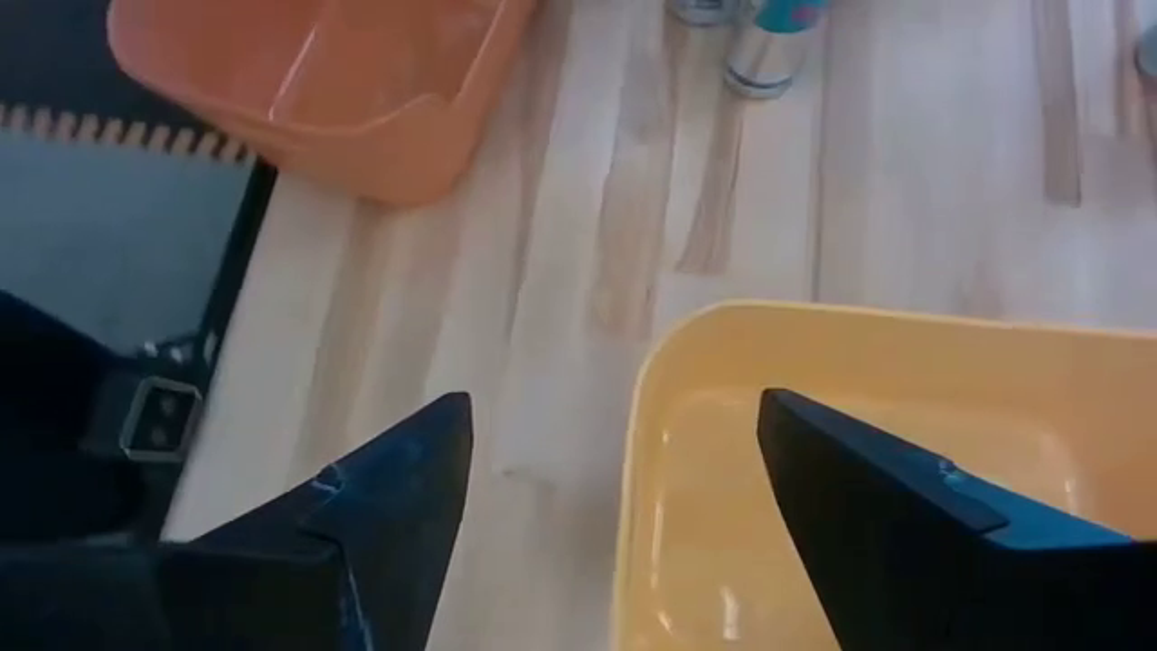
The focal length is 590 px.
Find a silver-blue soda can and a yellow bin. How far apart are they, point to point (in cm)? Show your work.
Silver-blue soda can: pixel (769, 47), depth: about 36.3 cm
Yellow bin: pixel (1025, 398), depth: about 31.3 cm
Gap across the image: about 24.5 cm
Depth gap = 36.3 - 31.3 = 5.0 cm
Total distance = sqrt(gap across the image^2 + depth gap^2) = sqrt(24.5^2 + 5.0^2) = 25.0 cm
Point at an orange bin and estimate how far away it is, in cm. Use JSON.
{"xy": [351, 84], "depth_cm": 42.9}
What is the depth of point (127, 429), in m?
0.316
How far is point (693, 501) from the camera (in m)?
0.334
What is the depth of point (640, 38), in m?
0.425
